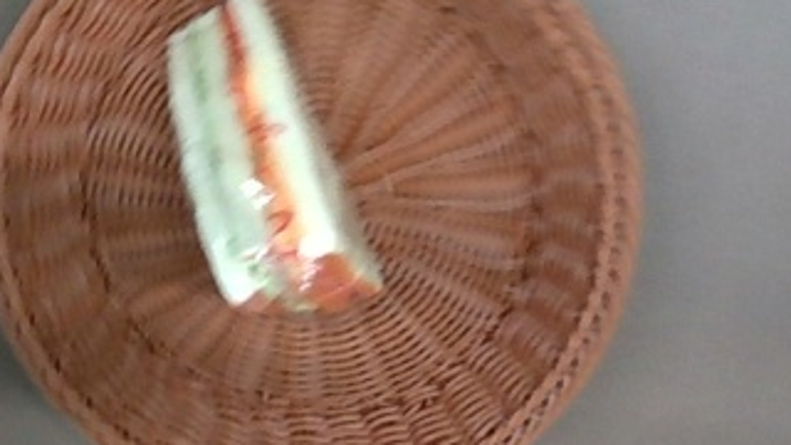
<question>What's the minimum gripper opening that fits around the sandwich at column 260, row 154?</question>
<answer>0.055 m</answer>
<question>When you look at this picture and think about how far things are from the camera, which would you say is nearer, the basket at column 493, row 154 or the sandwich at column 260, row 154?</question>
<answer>the sandwich</answer>
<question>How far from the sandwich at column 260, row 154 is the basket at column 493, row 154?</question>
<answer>0.131 m</answer>
